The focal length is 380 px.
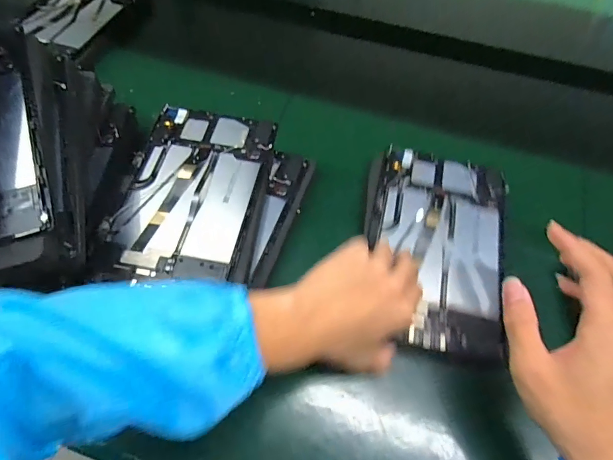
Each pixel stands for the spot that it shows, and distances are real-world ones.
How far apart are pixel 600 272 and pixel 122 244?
420 millimetres

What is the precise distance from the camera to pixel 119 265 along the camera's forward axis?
0.37 metres

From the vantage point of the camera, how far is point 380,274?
31.5 cm

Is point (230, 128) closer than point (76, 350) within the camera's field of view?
No

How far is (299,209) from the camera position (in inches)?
17.69

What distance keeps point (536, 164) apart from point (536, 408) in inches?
16.26

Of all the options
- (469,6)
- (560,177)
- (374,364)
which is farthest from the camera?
(469,6)

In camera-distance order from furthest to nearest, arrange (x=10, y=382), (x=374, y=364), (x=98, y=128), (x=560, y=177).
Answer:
1. (x=560, y=177)
2. (x=98, y=128)
3. (x=374, y=364)
4. (x=10, y=382)

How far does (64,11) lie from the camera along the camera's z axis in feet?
2.07

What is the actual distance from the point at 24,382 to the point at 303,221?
0.998 ft

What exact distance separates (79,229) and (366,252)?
258 millimetres

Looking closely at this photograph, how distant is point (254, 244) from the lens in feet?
1.34

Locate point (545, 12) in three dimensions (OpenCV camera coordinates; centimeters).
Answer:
(64.6, -58.7, 101.1)

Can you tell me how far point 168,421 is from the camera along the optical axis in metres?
0.23

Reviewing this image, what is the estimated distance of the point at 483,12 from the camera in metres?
1.15

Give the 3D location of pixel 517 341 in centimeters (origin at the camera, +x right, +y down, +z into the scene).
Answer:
(16.2, 8.6, 28.8)

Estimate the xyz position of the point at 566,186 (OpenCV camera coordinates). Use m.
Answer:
(0.368, -0.062, 0.531)

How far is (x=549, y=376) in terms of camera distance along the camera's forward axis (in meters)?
0.27

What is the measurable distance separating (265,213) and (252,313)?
0.18 meters

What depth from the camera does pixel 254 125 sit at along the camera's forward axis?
466 mm

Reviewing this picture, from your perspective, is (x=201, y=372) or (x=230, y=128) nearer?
(x=201, y=372)

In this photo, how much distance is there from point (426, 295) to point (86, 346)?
326mm

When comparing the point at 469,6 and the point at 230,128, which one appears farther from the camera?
the point at 469,6
